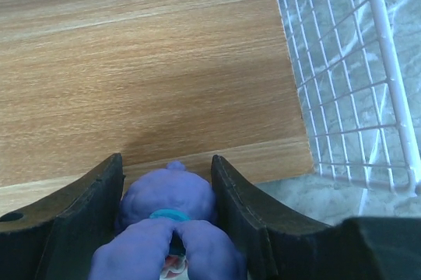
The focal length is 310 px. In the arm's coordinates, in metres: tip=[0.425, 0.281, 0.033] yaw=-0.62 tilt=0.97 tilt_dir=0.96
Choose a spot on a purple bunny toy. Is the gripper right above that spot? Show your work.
Purple bunny toy: at (170, 205)
Where the gripper would land: (167, 154)
Error right in the image ≈ 0.004 m
Error up in the image ≈ -0.017 m
Image right, in the arm's axes = (cos(yaw), sin(yaw)) = (cos(-0.62), sin(-0.62)) = (0.814, -0.581)
Image up, in the arm's axes = (-sin(yaw), cos(yaw)) = (0.581, 0.814)
Move = error right × image right + error up × image up = 0.004 × (0.814, -0.581) + (-0.017) × (0.581, 0.814) = (-0.007, -0.016) m
Target = tip + move = (0.425, 0.281) + (-0.007, -0.016) = (0.418, 0.265) m
Distance to move = √((-0.007)² + (-0.016)²) = 0.017 m
Lined up (within 0.02 m)? 0.017 < 0.02, so yes
